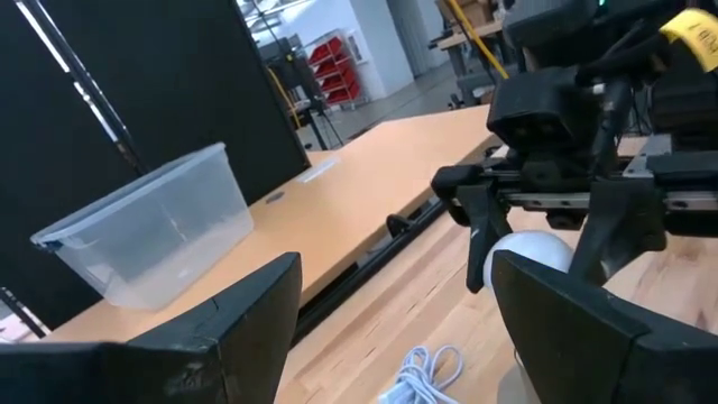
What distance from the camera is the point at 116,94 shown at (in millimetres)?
1163

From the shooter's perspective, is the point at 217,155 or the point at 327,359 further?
the point at 217,155

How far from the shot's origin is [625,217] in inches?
8.35

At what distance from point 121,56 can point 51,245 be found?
654 millimetres

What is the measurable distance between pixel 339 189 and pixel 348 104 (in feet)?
18.500

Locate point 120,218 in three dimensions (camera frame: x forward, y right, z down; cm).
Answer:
(84.3, -56.5, 2.8)

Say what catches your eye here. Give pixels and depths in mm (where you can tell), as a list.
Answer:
- bulb (541, 249): 223 mm
- clear plastic bin (146, 241)

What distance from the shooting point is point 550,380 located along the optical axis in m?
0.081

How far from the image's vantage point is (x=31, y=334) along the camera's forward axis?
1.181 meters

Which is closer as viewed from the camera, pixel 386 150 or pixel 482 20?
pixel 386 150

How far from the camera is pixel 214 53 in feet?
4.154

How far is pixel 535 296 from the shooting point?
84 millimetres

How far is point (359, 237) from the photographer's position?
0.788 meters

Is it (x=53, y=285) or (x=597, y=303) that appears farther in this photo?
(x=53, y=285)

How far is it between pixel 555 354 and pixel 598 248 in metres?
0.162

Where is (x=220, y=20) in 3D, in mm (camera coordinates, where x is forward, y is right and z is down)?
(1255, -493, -645)

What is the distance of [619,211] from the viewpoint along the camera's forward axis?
213 millimetres

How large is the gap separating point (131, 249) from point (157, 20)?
78.5 cm
